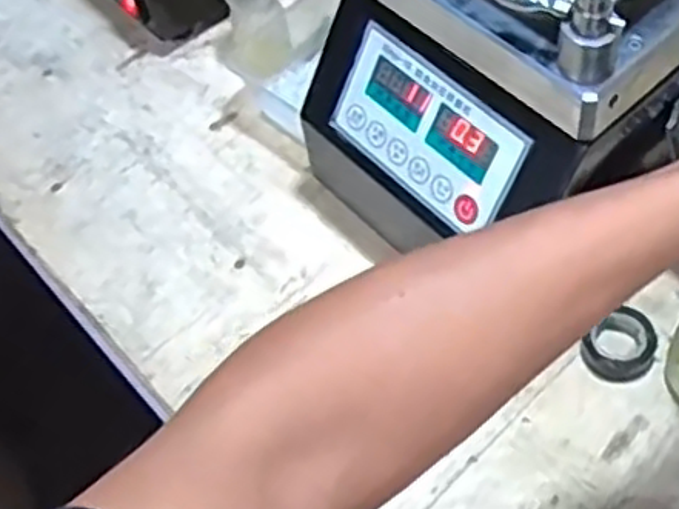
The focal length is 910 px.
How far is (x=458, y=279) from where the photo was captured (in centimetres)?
35.4

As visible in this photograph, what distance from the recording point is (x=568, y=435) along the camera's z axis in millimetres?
637

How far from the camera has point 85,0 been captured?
3.128 ft

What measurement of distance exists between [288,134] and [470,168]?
0.907 feet

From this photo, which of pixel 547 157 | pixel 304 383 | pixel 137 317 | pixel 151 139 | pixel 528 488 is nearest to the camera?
pixel 304 383

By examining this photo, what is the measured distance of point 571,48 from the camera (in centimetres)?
48.7

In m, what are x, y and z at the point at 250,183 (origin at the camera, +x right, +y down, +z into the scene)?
(-0.074, -0.062, 0.788)

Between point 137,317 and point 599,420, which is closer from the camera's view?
point 599,420

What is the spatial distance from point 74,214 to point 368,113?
0.293m

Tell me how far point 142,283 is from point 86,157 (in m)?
0.147

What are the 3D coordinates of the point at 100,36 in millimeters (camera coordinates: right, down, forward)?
(-237, -221, 935)

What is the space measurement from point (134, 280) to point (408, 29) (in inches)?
12.19

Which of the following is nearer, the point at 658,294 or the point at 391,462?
the point at 391,462

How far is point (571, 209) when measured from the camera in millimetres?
375

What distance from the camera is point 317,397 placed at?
1.079 ft

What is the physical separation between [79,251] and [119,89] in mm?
169

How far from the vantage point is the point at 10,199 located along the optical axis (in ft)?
2.671

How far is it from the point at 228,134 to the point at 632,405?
1.353 feet

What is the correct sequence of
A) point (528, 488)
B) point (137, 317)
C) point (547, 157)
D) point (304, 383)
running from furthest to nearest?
1. point (137, 317)
2. point (528, 488)
3. point (547, 157)
4. point (304, 383)

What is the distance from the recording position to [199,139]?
81.9 centimetres

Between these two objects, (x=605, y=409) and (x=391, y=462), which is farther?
(x=605, y=409)

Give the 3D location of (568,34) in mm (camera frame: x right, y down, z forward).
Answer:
(125, -120, 479)

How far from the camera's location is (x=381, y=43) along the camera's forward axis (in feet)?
2.015
